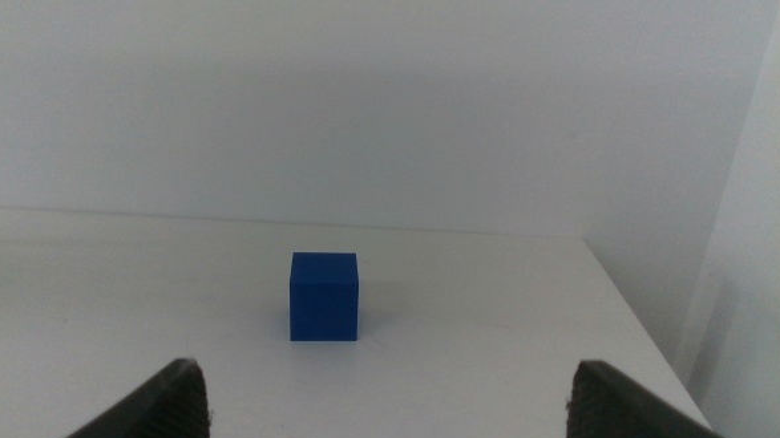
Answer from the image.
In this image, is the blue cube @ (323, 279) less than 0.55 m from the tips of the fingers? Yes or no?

Yes.

